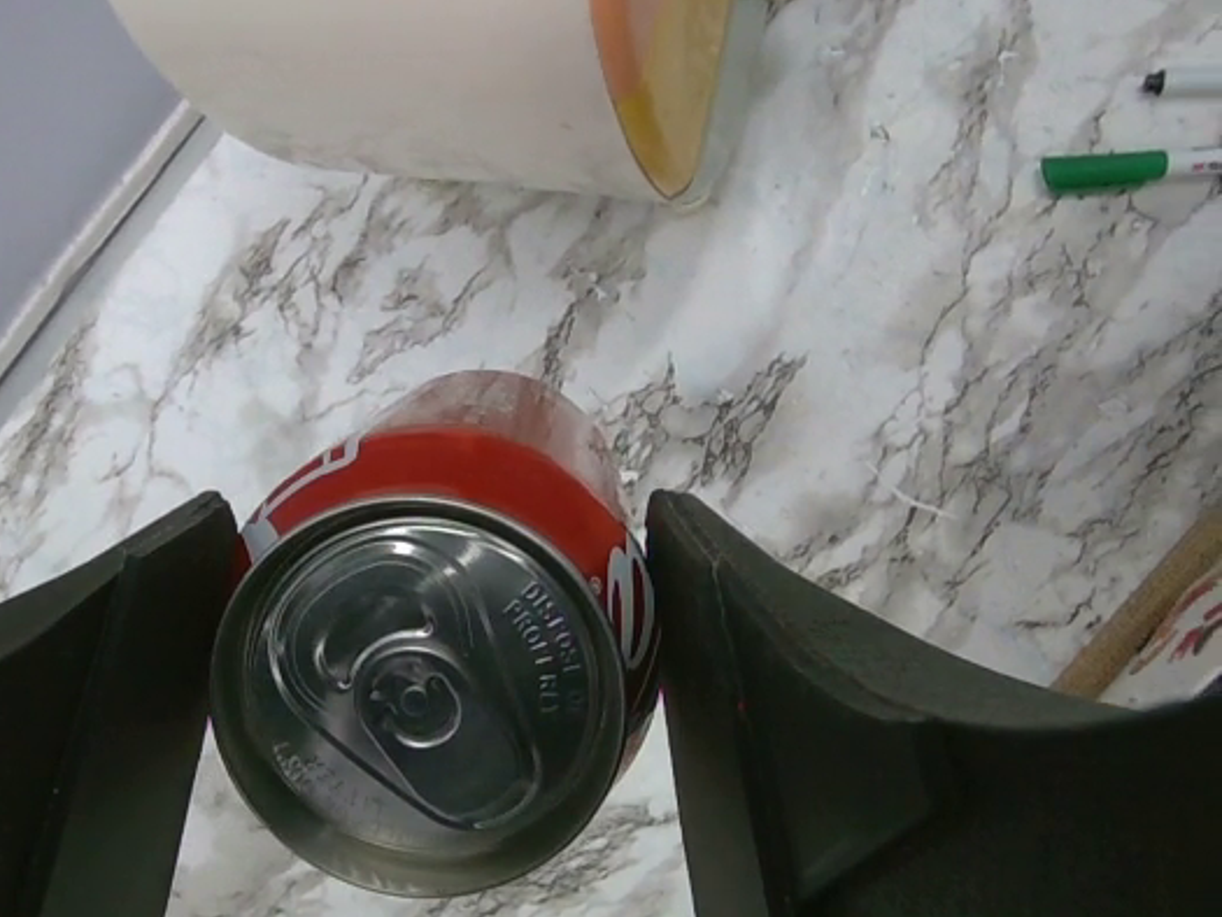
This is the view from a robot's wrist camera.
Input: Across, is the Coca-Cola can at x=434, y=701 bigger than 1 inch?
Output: Yes.
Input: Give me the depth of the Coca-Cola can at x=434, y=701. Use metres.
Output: ~0.115 metres.
